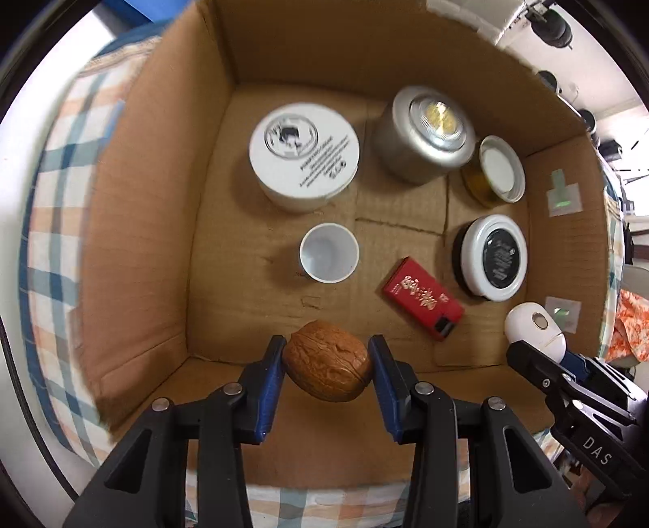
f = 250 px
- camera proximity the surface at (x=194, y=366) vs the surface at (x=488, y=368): the surface at (x=194, y=366)
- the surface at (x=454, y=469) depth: 0.043 m
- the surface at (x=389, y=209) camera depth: 0.187 m
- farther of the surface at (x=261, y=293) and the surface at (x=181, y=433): the surface at (x=261, y=293)
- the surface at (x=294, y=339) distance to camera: 0.105 m
